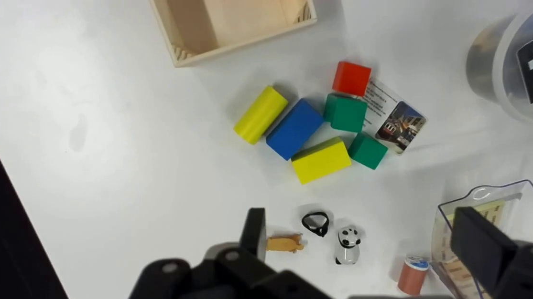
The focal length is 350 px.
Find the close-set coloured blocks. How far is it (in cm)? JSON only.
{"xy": [304, 121], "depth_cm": 35.9}
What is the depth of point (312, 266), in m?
0.45
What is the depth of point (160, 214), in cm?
41.0
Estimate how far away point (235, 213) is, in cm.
41.8
